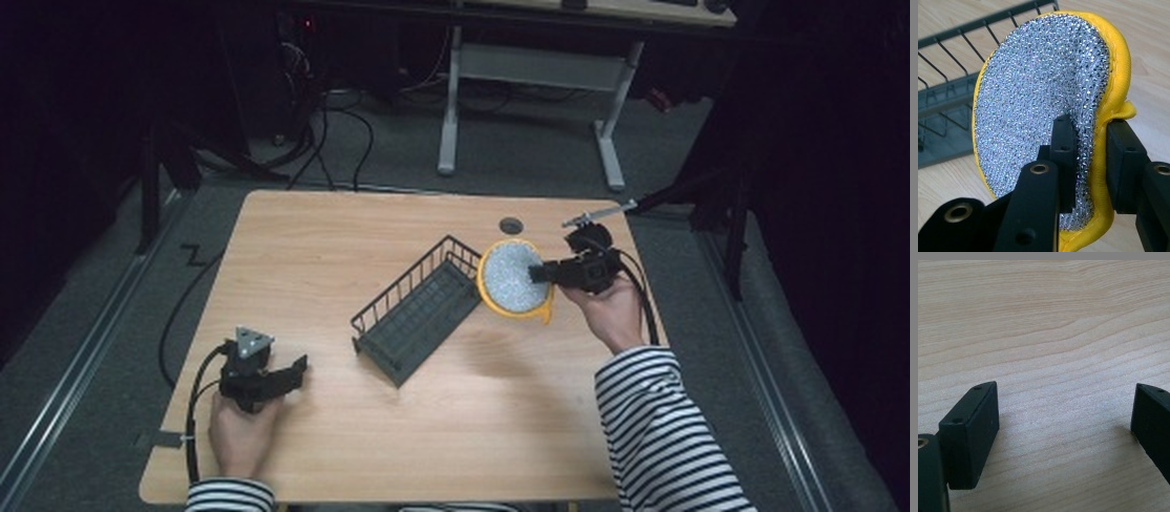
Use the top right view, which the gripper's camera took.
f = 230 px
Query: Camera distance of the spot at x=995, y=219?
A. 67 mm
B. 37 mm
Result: A
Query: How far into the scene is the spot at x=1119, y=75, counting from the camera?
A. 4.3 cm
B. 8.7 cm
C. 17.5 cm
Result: B
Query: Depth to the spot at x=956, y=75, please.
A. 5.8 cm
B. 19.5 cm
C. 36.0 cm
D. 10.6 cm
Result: C
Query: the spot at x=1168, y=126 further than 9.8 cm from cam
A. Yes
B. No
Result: A
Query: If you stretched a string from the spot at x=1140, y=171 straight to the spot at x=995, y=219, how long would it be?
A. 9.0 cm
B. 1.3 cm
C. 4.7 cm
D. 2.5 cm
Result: C
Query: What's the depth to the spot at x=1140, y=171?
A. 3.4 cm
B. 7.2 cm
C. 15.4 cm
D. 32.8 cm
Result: B
